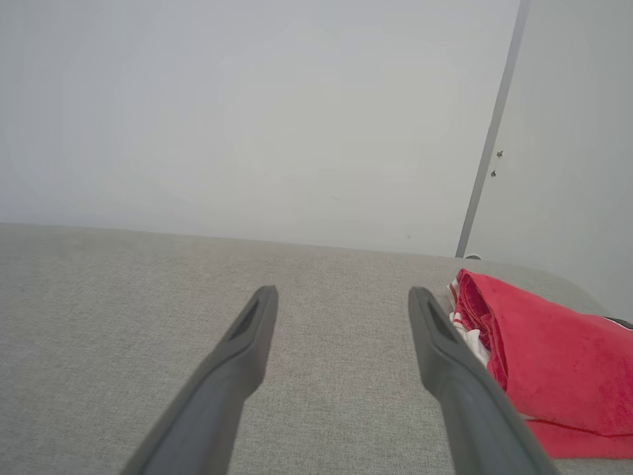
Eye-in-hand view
point 83,307 vs point 135,144, which is further away
1) point 135,144
2) point 83,307
1)
point 454,237 vs point 332,334, which is further away
1) point 454,237
2) point 332,334
1)
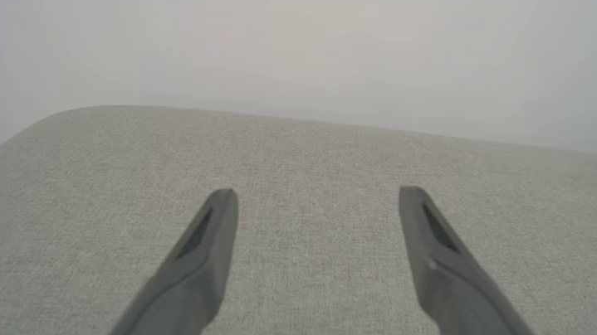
point 2,257 vs point 400,15, which is further away
1) point 400,15
2) point 2,257
1)
point 119,30 vs point 376,170, which is further away
1) point 119,30
2) point 376,170
1)
